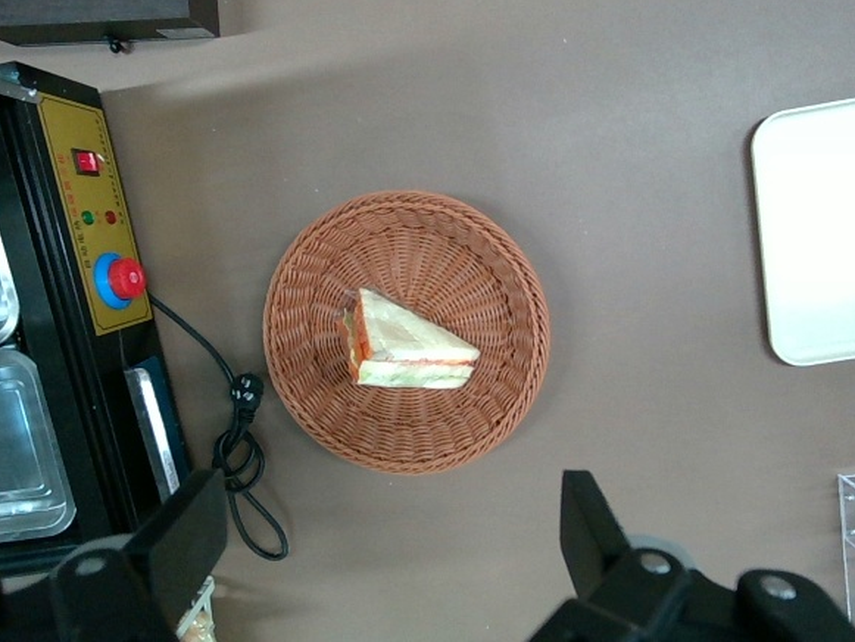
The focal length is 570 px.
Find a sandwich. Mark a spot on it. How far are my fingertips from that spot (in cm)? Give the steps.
Where the fingertips would meet: pixel (398, 479), depth ≈ 16.3 cm
Sandwich: pixel (406, 349), depth ≈ 52.1 cm
Ahead = object depth - fingertip depth = 52.1 - 16.3 = 35.8 cm
Right of the fingertips ≈ -1.9 cm
Down from the fingertips ≈ -0.4 cm
Straight-line distance = √(ahead² + right² + down²) = √(35.8² + (-1.9)² + (-0.4)²) = 35.9 cm
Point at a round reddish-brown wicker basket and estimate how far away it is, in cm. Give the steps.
Pixel: (467, 245)
Opposite edges: (264, 333), (549, 333)
Apparent span = 549 - 264 = 285 px
Actual span ≈ 28.9 cm
Distance = focal length × actual span / apparent span = 570 × 28.9 / 285 = 57.8 cm
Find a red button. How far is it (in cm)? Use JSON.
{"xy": [119, 279], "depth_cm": 56.3}
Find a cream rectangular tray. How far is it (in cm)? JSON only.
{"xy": [833, 230], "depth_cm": 58.4}
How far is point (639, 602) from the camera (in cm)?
9.3
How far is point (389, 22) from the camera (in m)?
0.58
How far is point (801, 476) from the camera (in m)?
0.63
